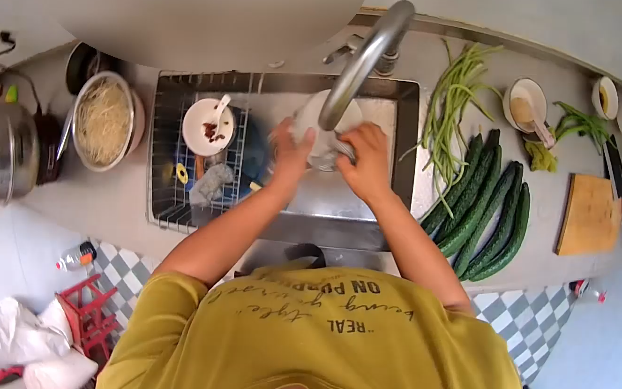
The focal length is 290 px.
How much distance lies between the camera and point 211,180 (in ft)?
2.227

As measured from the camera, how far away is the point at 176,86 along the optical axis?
23.37 inches

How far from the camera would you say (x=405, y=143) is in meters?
0.724

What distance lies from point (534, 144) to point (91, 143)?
3.394 ft

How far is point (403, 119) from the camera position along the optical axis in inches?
28.37

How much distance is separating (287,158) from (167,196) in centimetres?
44.5

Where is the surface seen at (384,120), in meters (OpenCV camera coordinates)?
(0.193, -0.190, 0.724)

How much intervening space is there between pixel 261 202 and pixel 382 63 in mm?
339

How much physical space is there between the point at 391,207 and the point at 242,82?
0.394 meters

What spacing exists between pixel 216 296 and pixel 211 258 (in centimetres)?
10.7

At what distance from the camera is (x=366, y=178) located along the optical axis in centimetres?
43.6

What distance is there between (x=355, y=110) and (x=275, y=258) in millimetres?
362

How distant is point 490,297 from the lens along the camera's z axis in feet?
4.502

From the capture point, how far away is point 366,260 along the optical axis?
0.708 meters

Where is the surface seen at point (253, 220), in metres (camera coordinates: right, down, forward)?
(-0.086, 0.040, 0.432)

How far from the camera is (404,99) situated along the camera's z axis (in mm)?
712

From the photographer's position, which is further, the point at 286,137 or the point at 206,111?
the point at 206,111

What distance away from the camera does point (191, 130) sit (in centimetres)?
62.1

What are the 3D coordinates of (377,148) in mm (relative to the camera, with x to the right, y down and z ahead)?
(108, -73, 455)
